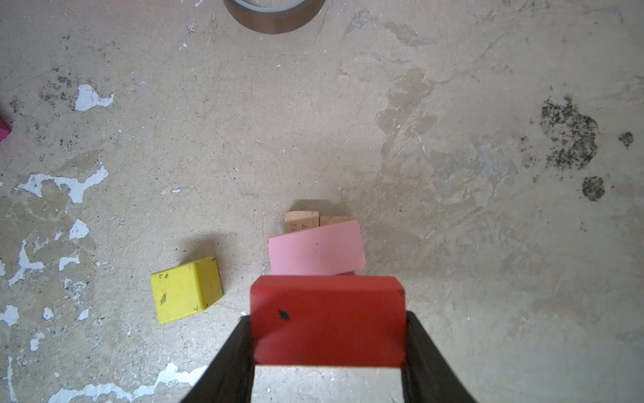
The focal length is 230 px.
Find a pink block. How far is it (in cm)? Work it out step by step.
Location: (323, 251)
Edge pixels: (269, 259), (362, 244)
Size in pixels = √((362 - 269)² + (259 - 244)²) = 94 px
True size ≈ 5.9 cm
Distance from the camera = focal length × true size / size in pixels = 230 × 5.9 / 94 = 14.4 cm
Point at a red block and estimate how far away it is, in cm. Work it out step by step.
Location: (334, 321)
Edge pixels: (250, 320), (406, 321)
Size in pixels = √((406 - 250)² + (321 - 320)²) = 156 px
True size ≈ 5.9 cm
Distance from the camera = focal length × true size / size in pixels = 230 × 5.9 / 156 = 8.7 cm
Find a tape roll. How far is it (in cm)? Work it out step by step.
Location: (282, 20)
Edge pixels: (232, 16), (314, 16)
Size in pixels = 314 - 232 = 82 px
True size ≈ 6.6 cm
Distance from the camera = focal length × true size / size in pixels = 230 × 6.6 / 82 = 18.5 cm
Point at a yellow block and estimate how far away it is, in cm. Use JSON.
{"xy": [186, 287], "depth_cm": 14.1}
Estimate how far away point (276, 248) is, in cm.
14.3
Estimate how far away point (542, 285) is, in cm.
17.2
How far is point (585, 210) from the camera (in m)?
0.177
